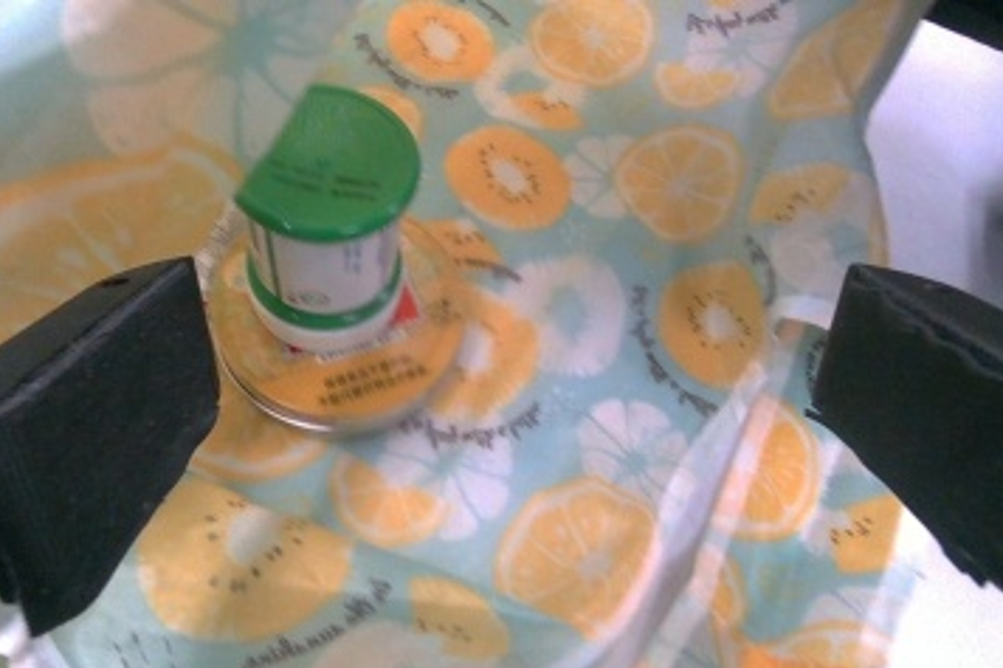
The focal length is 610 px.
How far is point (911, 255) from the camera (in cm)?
25.8
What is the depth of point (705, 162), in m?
0.237
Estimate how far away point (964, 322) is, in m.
0.069
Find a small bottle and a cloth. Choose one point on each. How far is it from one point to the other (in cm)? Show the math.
Small bottle: at (325, 193), depth: about 12.4 cm
Cloth: at (607, 520), depth: about 17.4 cm
Gap in the image plane: about 10.6 cm
Depth gap = 17.4 - 12.4 = 5.0 cm
Distance = sqrt(gap in the image plane^2 + depth gap^2) = sqrt(10.6^2 + 5.0^2) = 11.7 cm
